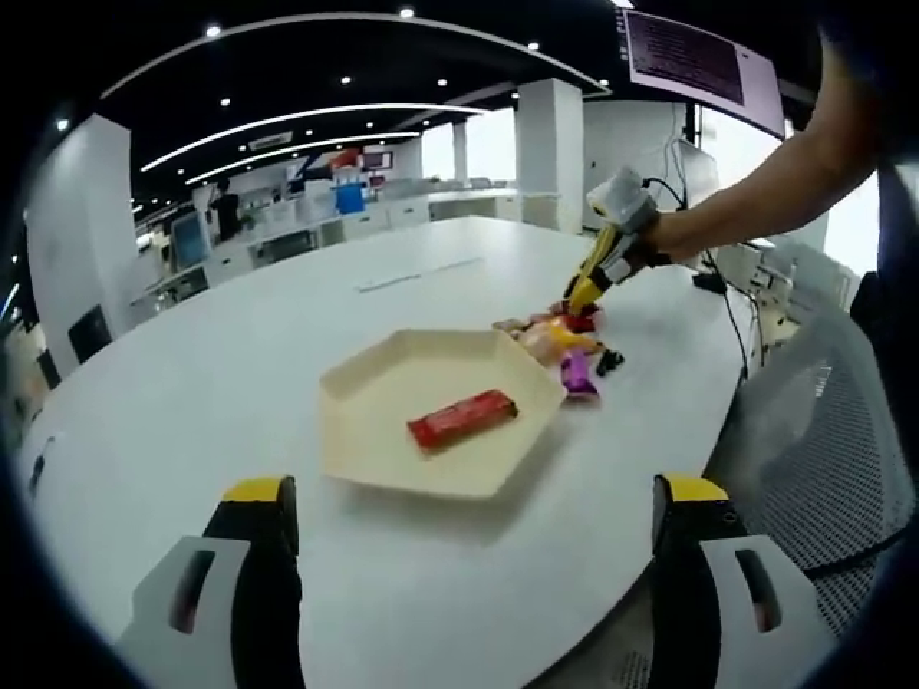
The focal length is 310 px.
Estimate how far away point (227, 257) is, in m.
1.615
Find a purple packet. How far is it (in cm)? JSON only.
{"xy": [576, 372], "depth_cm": 28.5}
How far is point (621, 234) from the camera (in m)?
0.351
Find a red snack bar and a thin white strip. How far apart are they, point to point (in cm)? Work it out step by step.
Red snack bar: at (486, 409), depth: about 24.6 cm
Thin white strip: at (397, 135), depth: about 561.1 cm
Offset in the image plane: about 529.9 cm
Depth offset = 561.1 - 24.6 = 536.5 cm
Total distance = sqrt(offset in the image plane^2 + depth offset^2) = sqrt(529.9^2 + 536.5^2) = 754.1 cm
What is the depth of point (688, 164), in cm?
64.3
